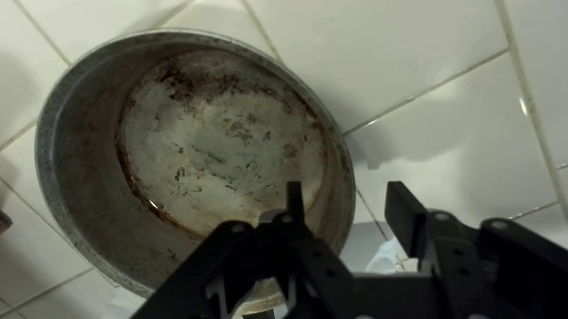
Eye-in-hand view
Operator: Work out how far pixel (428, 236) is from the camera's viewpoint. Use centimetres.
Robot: 11.0
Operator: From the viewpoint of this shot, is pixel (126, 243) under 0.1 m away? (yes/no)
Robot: no
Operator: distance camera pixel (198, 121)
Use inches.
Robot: 8.1
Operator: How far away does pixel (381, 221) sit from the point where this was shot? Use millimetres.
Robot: 230
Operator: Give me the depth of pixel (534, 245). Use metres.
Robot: 0.106
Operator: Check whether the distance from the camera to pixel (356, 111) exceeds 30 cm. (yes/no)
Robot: no
